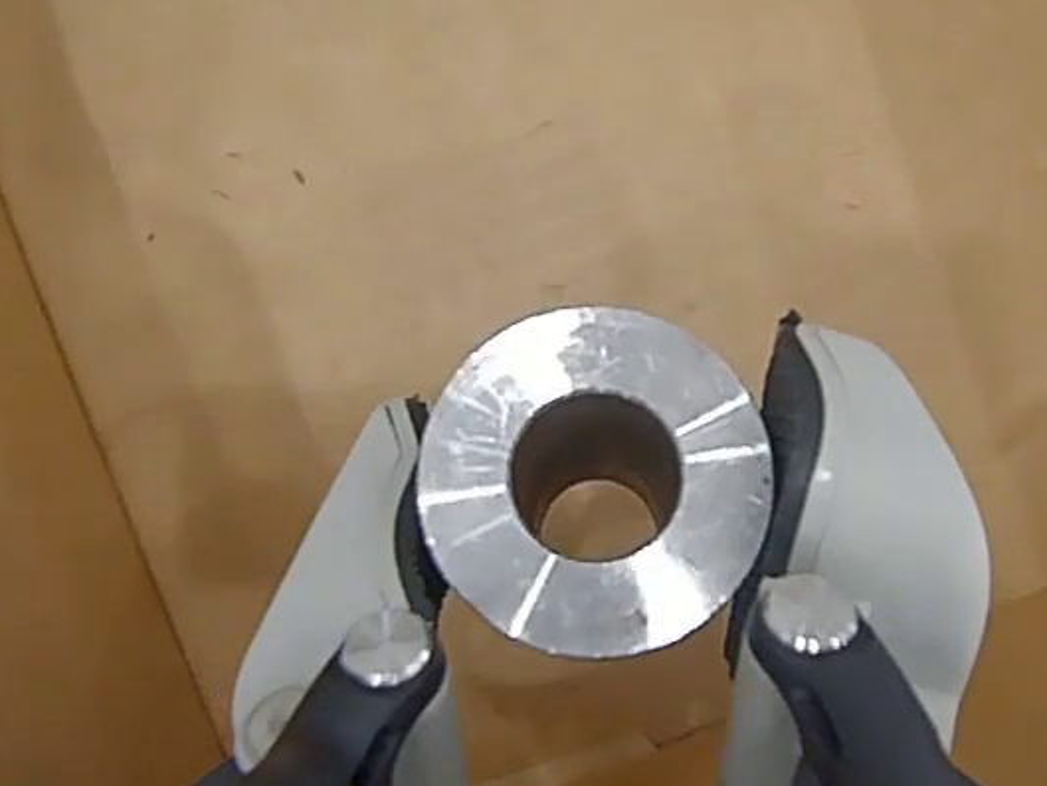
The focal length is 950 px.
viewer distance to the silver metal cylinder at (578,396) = 11.0 cm
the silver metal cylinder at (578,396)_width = 4.0 cm
